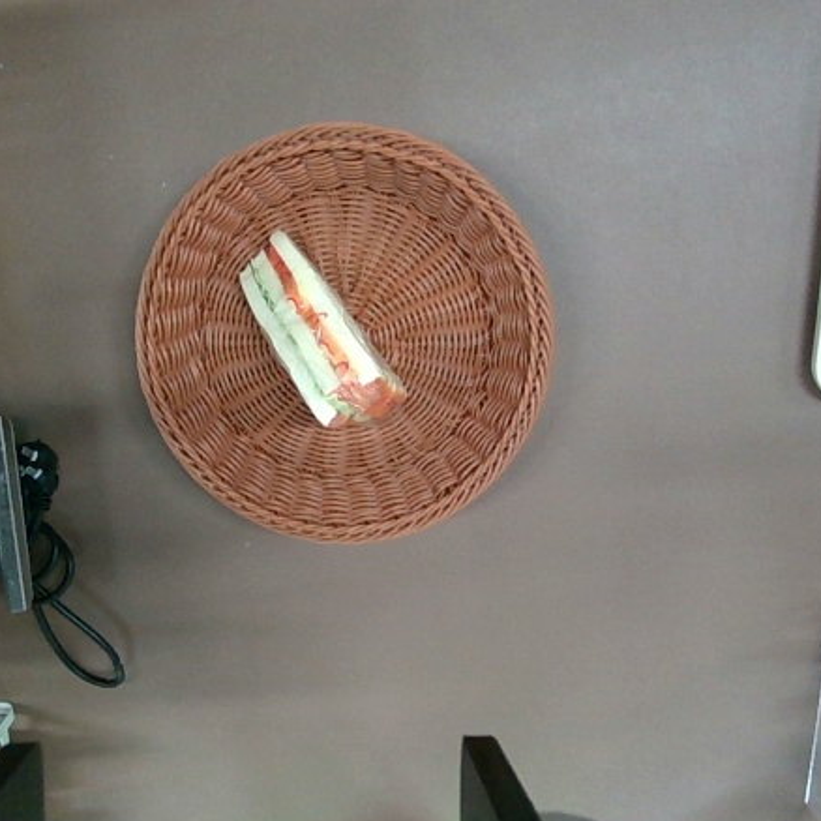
sandwich position in the image	<319, 336>
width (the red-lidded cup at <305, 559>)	Not in view.
basket pixel	<463, 432>
